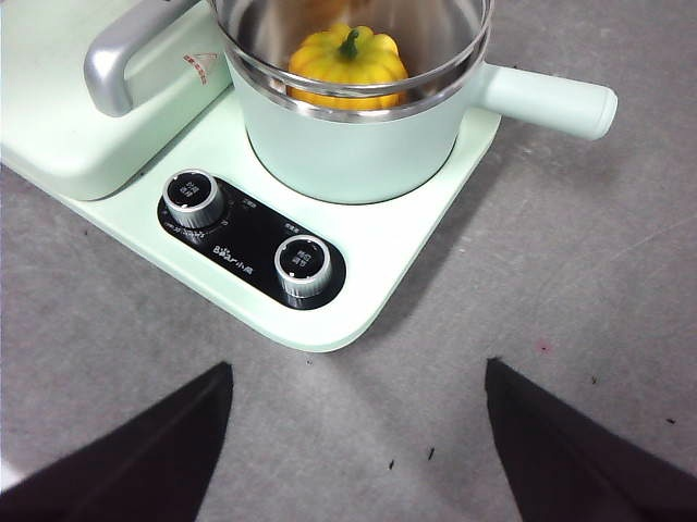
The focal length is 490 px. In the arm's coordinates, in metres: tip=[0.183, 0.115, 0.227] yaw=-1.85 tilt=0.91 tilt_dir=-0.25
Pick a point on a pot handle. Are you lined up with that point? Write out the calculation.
Pot handle: pixel (574, 108)
Spot straight below the gripper: (365, 481)
Error right in the picture ≈ 0.122 m
Error up in the picture ≈ 0.188 m
Picture right, in the arm's axes = (cos(yaw), sin(yaw)) = (cos(-1.85), sin(-1.85)) = (-0.276, -0.961)
Picture up, in the arm's axes = (-sin(yaw), cos(yaw)) = (0.961, -0.276)
Move = error right × picture right + error up × picture up = 0.122 × (-0.276, -0.961) + 0.188 × (0.961, -0.276) = (0.147, -0.169) m
Goal = tip + move = (0.183, 0.115) + (0.147, -0.169) = (0.330, -0.054) m
Length of the move = √(0.147² + (-0.169)²) = 0.224 m
Lined up (within 0.02 m)? 0.224 ≥ 0.02, so no
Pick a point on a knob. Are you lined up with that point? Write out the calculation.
Knob: pixel (194, 200)
Spot straight below the gripper: (365, 481)
Error right in the picture ≈ -0.105 m
Error up in the picture ≈ 0.147 m
Picture right, in the arm's axes = (cos(yaw), sin(yaw)) = (cos(-1.85), sin(-1.85)) = (-0.276, -0.961)
Picture up, in the arm's axes = (-sin(yaw), cos(yaw)) = (0.961, -0.276)
Move = error right × picture right + error up × picture up = -0.105 × (-0.276, -0.961) + 0.147 × (0.961, -0.276) = (0.170, 0.060) m
Goal = tip + move = (0.183, 0.115) + (0.170, 0.060) = (0.353, 0.175) m
Length of the move = √(0.170² + 0.060²) = 0.180 m
Lined up (within 0.02 m)? 0.180 ≥ 0.02, so no
